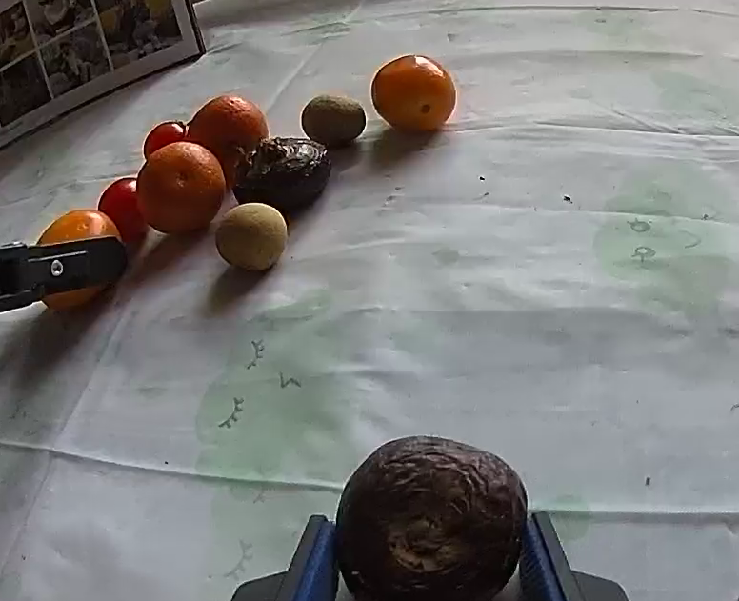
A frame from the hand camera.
Work out how far point (525, 69) is from point (420, 33). Reply in plain English. The real-world distance between point (525, 69) and point (420, 33) is approximately 0.100 m.
Work out how far point (40, 527) is from point (105, 150). Reply in plain English. The real-world distance between point (40, 527) and point (105, 150) is approximately 0.275 m.
Work out how far point (141, 247) is from point (546, 397). Reply in plain English. The real-world distance between point (141, 247) and point (546, 397) is approximately 0.189 m.
